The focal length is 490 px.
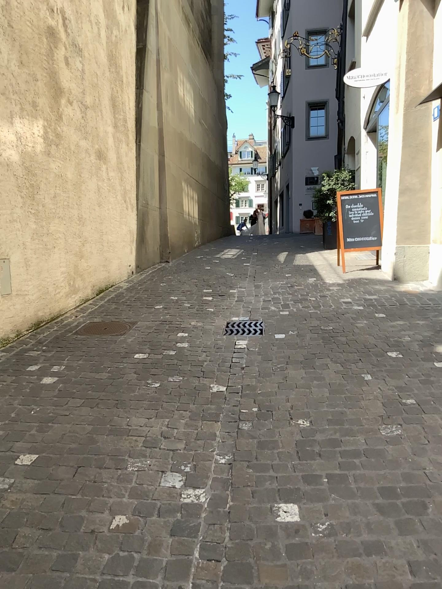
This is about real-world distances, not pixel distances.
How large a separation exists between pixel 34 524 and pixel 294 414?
4.87 ft

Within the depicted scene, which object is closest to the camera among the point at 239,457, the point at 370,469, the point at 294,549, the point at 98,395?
the point at 294,549

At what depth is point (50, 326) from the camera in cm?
469

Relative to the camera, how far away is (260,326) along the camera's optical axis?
4625mm

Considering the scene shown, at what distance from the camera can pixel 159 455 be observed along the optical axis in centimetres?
244

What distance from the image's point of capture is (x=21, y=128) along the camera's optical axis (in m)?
4.30

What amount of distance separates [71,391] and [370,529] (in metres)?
2.04

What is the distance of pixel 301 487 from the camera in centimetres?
216

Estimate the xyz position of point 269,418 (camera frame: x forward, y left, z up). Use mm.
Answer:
(2811, -271, -721)

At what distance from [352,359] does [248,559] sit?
6.98 ft

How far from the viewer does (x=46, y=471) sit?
2.30 m

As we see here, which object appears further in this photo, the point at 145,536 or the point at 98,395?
the point at 98,395

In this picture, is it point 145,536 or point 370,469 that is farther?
point 370,469

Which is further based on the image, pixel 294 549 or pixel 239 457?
pixel 239 457

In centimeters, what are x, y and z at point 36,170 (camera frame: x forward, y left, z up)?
(455, 172, 114)

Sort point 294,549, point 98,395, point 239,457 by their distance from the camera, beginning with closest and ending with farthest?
point 294,549 < point 239,457 < point 98,395

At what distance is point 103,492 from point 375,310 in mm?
3516

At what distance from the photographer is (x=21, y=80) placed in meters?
4.39

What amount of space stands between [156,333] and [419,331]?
229 cm

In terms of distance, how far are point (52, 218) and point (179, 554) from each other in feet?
12.5

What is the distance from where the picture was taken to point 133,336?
4.41m

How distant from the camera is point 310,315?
16.1ft

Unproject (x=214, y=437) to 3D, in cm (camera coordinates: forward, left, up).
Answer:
(263, 4, -77)
